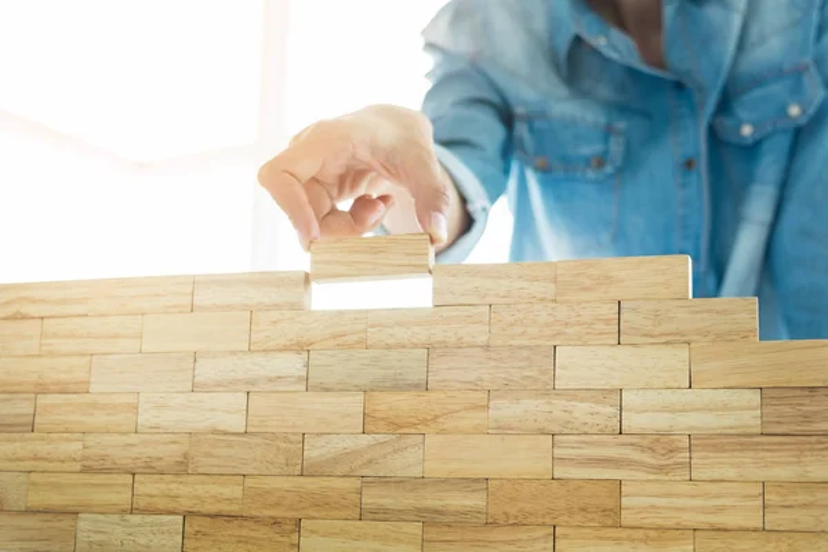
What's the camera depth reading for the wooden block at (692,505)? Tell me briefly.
Roughly 78.1cm.
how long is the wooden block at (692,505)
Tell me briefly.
About 7.3cm.
